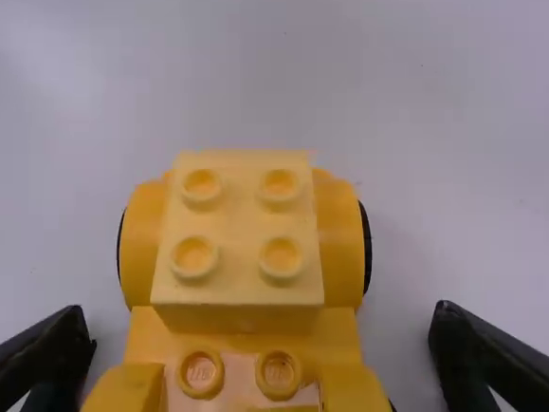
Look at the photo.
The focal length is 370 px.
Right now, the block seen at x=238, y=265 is 3.2 centimetres from the gripper tips.
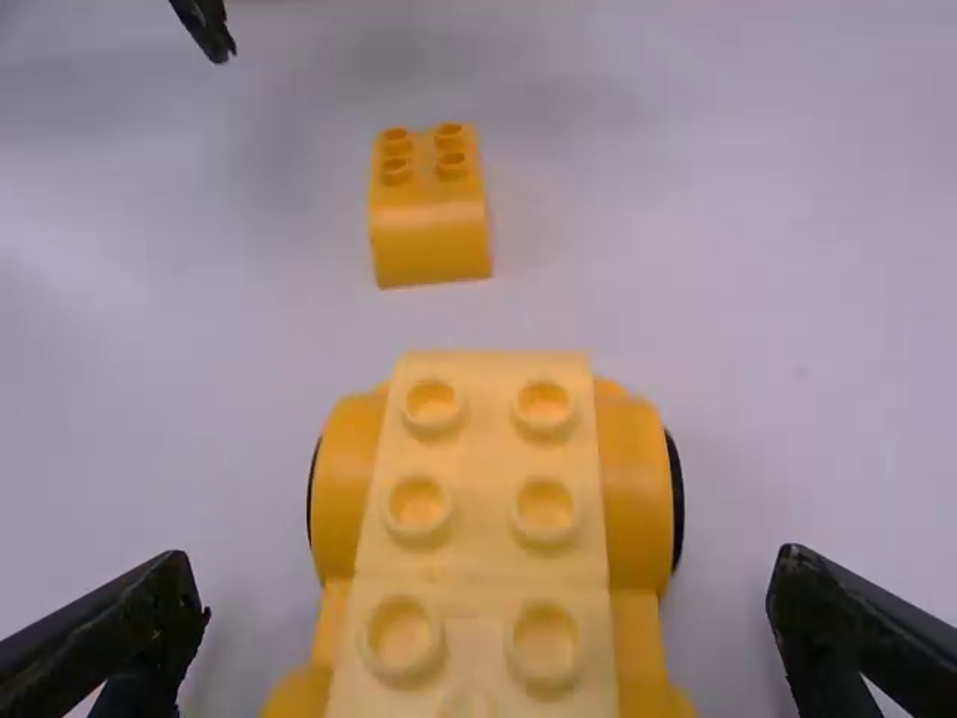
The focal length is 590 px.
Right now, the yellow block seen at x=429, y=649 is 3.2 centimetres from the gripper tips.
